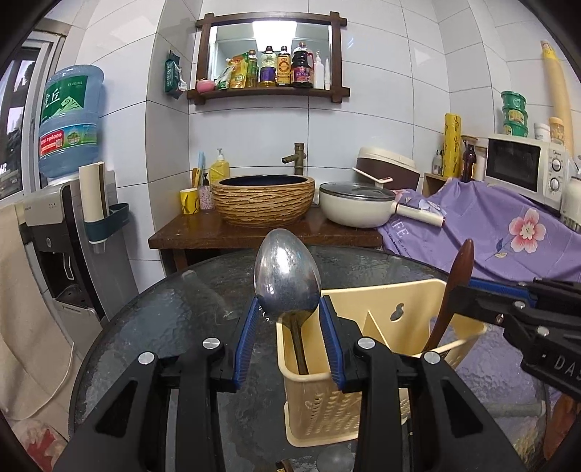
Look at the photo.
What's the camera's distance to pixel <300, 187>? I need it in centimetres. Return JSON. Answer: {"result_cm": 70.6}
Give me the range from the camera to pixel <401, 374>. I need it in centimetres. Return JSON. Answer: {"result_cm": 6.2}
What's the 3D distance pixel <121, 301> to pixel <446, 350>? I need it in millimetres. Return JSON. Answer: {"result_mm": 959}
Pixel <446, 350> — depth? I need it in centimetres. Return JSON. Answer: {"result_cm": 9.6}
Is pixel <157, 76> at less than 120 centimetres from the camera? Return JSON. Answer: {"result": true}
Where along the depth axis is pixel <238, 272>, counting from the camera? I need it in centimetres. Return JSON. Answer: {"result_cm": 48.2}
